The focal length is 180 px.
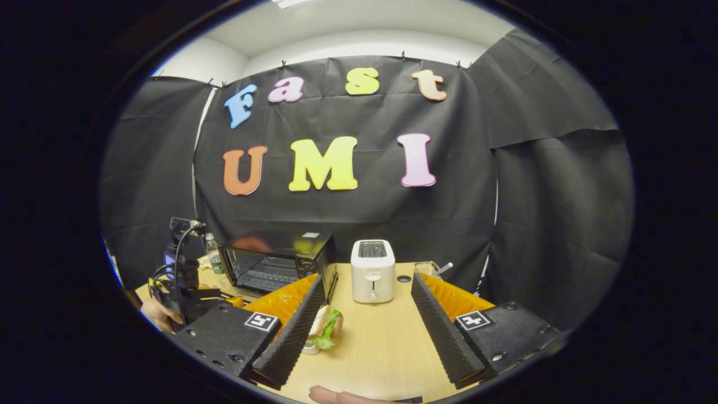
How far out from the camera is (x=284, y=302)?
0.093 m

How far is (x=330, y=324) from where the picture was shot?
0.904 ft

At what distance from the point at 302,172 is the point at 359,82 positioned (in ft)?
2.208

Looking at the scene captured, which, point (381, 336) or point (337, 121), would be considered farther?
point (337, 121)

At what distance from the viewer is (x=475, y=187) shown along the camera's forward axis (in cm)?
73.6

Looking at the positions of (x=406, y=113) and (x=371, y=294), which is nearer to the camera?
(x=371, y=294)

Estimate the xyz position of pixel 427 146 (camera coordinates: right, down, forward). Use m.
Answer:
(0.324, -0.326, 0.775)

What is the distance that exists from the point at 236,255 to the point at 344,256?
20.31 inches

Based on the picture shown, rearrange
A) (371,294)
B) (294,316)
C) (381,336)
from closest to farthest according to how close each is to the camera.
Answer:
(294,316) → (381,336) → (371,294)

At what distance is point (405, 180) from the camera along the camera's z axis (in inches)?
31.54

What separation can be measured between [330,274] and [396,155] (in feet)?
2.099

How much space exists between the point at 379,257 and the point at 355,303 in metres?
0.184

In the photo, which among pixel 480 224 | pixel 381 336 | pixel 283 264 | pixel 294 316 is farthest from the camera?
pixel 480 224

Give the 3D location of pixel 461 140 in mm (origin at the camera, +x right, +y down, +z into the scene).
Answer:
(510, -373, 739)

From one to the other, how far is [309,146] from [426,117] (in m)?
0.620

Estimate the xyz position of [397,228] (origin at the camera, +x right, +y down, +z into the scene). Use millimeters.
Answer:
(174, 118, 819)

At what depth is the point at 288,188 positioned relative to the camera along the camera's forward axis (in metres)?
0.855

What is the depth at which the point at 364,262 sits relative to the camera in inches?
18.42

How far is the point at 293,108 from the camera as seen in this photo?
818 millimetres

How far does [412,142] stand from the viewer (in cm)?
78.5

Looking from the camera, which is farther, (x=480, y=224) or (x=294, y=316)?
(x=480, y=224)

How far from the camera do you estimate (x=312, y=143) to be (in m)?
0.833

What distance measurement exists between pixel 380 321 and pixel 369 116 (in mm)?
957
